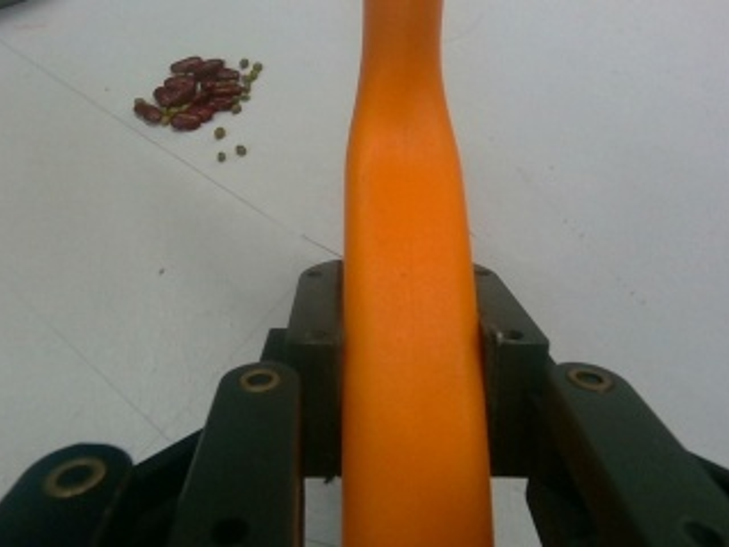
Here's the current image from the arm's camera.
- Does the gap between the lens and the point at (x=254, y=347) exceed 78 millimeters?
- yes
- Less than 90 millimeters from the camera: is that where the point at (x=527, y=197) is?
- no
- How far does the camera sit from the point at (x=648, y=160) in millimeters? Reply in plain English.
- In camera coordinates, the point at (x=648, y=160) has a depth of 230 millimeters.
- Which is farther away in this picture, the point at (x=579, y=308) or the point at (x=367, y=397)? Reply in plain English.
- Looking at the point at (x=579, y=308) and the point at (x=367, y=397), the one further back is the point at (x=579, y=308).
